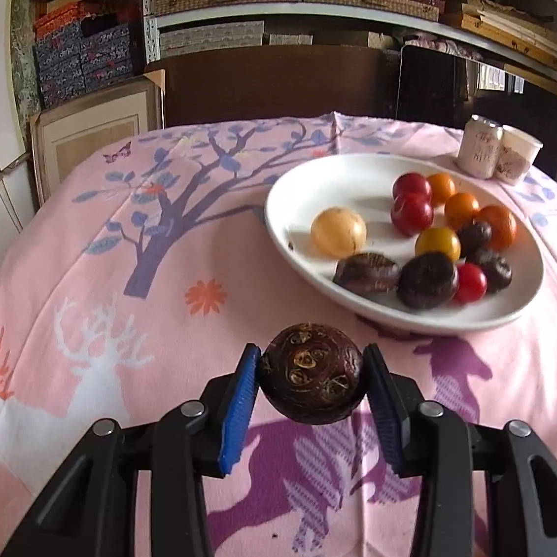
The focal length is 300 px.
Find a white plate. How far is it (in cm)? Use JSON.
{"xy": [354, 180], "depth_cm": 32.4}
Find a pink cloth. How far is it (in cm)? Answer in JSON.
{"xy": [138, 285], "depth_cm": 21.8}
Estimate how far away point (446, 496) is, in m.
0.045
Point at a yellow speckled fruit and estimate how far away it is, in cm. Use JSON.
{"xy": [338, 231], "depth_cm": 22.2}
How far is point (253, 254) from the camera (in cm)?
24.8
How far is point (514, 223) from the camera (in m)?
0.240
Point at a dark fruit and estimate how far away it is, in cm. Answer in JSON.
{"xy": [308, 369], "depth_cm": 10.2}
